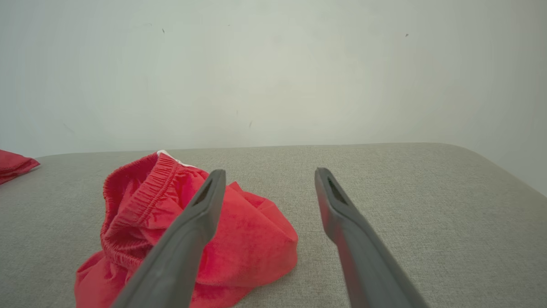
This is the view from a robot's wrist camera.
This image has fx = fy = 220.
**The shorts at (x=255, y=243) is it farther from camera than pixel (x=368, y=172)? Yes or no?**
no

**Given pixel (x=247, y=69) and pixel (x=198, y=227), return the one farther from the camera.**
Pixel (x=247, y=69), I'd say.

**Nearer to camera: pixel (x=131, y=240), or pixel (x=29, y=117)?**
The closer one is pixel (x=131, y=240).

